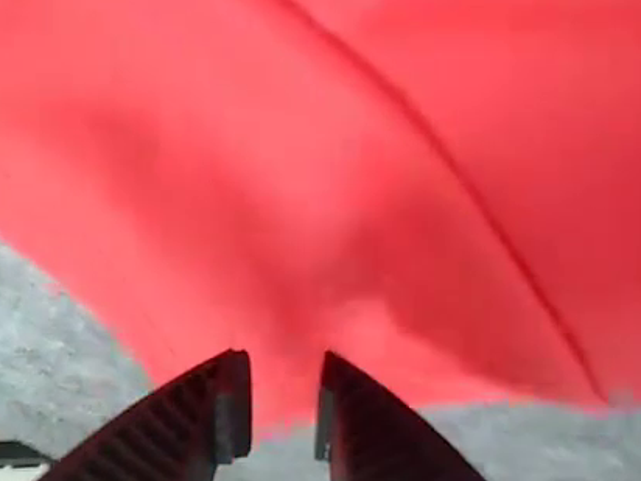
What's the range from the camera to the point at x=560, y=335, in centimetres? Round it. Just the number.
13
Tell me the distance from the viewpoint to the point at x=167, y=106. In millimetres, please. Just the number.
115
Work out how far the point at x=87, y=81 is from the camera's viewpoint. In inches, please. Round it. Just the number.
5
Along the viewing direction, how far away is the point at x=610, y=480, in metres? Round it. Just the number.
0.16
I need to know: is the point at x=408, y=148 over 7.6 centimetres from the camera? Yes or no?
yes
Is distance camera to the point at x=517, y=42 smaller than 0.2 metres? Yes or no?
yes
